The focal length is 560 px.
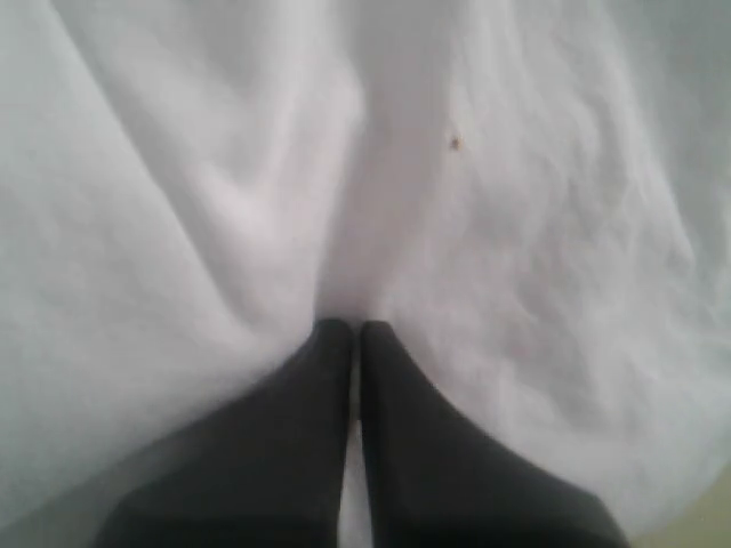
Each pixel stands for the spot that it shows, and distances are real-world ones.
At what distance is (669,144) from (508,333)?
7.5 cm

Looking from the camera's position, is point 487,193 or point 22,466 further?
point 487,193

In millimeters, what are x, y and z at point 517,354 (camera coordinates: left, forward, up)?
(-41, 150, -28)

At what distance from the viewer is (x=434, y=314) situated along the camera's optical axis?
5.33 inches

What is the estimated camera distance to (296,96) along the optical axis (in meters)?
0.115

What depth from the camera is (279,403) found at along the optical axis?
0.082 metres

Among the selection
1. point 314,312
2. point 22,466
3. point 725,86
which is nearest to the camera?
point 22,466

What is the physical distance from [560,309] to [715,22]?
0.100 m

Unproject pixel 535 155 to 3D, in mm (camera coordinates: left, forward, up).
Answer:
(-43, 143, 23)

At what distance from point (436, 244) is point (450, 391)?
0.037m

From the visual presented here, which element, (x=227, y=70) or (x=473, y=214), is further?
(x=473, y=214)

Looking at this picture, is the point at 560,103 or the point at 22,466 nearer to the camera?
the point at 22,466

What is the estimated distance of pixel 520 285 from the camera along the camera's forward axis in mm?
148

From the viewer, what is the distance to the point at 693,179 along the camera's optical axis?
0.169 metres

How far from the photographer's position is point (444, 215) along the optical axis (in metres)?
0.134

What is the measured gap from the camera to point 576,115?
0.485 ft

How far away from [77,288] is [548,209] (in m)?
0.110

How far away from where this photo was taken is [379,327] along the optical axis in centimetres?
11.4

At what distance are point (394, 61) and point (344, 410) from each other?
0.245ft

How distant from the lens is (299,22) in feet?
0.364

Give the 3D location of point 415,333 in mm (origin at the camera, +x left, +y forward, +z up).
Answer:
(-12, 134, -20)

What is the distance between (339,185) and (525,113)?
53 millimetres

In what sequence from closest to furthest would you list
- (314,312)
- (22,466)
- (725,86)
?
1. (22,466)
2. (314,312)
3. (725,86)
